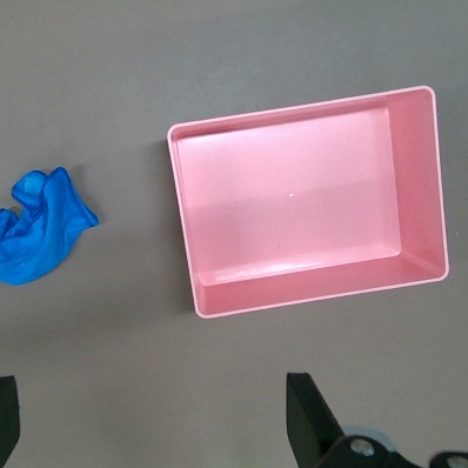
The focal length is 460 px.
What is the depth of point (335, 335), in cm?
68.4
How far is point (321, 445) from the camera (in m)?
0.11
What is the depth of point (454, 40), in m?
0.62
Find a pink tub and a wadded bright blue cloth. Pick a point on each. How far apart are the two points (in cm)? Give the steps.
Pink tub: pixel (312, 202), depth ≈ 65.1 cm
Wadded bright blue cloth: pixel (21, 247), depth ≈ 63.5 cm
Difference in the image plane ≈ 41.5 cm
Depth difference = 65.1 − 63.5 = 1.6 cm
Straight-line distance = √(difference in the image plane² + depth difference²) = √(41.5² + 1.6²) = 41.5 cm
